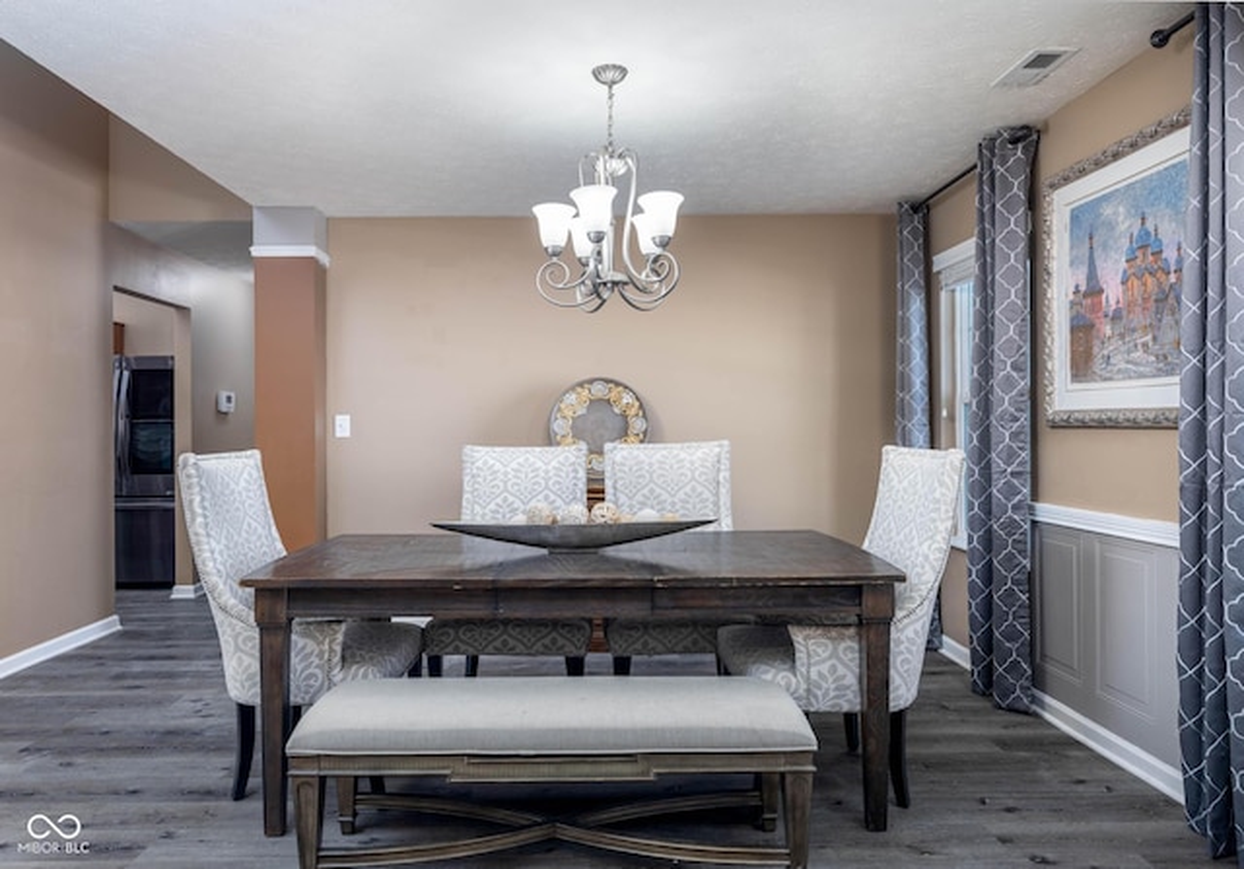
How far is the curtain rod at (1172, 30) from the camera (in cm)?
240.8
